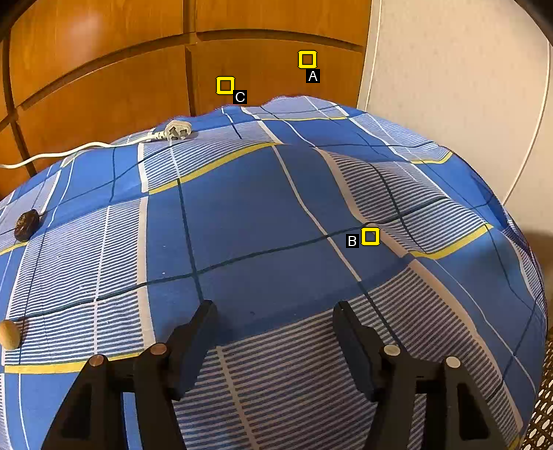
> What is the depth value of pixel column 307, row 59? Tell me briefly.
Close to 38.3cm.
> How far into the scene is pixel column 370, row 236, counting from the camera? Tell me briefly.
I'd say 16.4cm.
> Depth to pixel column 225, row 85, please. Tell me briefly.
Its depth is about 36.2cm.
